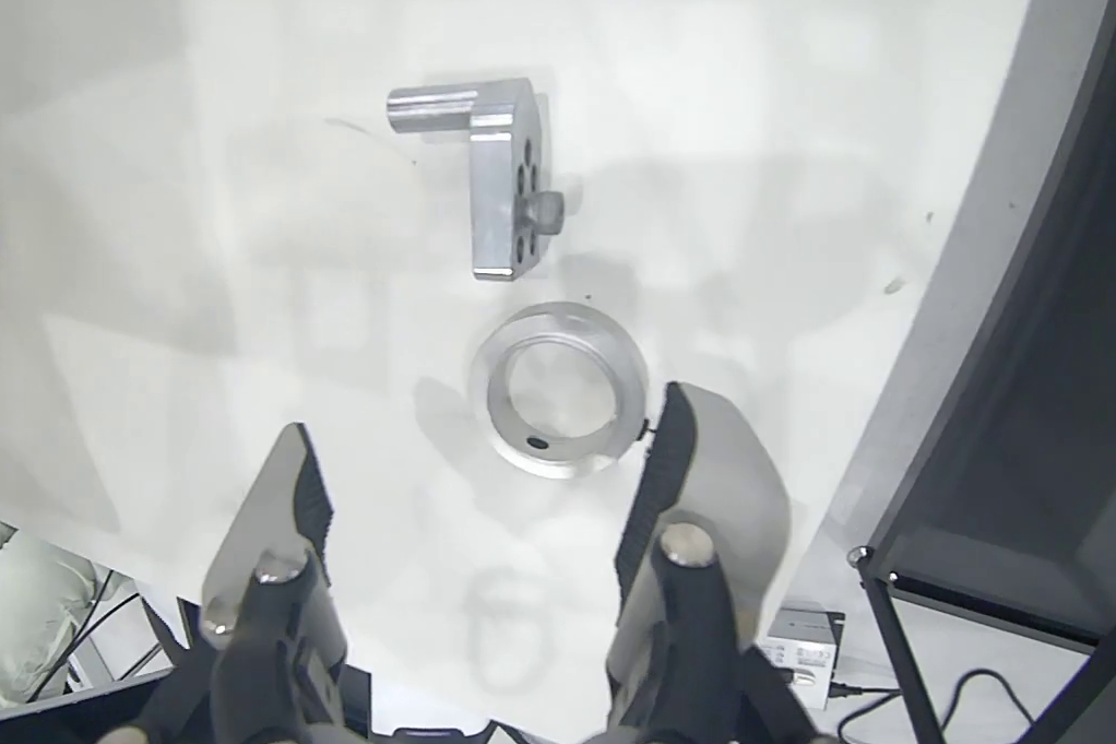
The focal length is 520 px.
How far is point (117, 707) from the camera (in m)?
0.555
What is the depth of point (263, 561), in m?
0.088
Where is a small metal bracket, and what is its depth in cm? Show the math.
Location: (515, 211)
Edges: (455, 85), (509, 280)
Apparent size = sqrt((509 - 455)^2 + (280 - 85)^2) = 202 px
True size ≈ 4.5 cm
Depth = focal length * true size / apparent size = 520 * 4.5 / 202 = 11.6 cm
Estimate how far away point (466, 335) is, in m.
0.156
